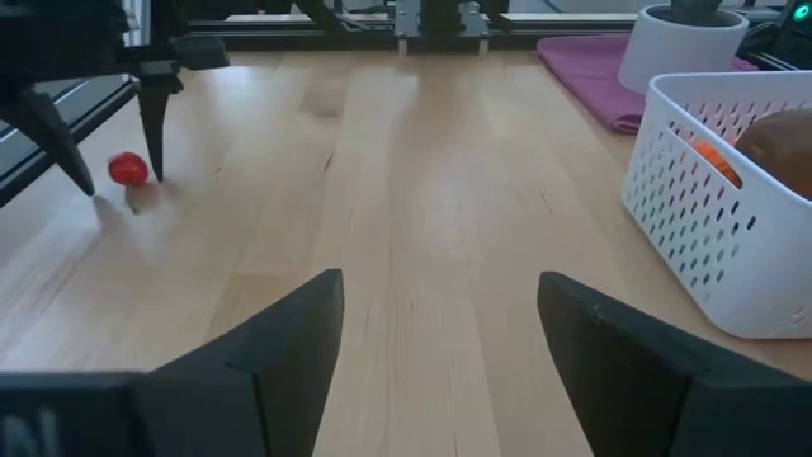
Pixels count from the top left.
### What's the approach distance from the fingertips to the red cherry? Roughly is fine.
Measured along the approach axis, the fingertips are short of the red cherry by 206 millimetres.

### Where's the red cherry relative to the claw, left or right?
Aligning the TCP with the red cherry requires a shift to the left.

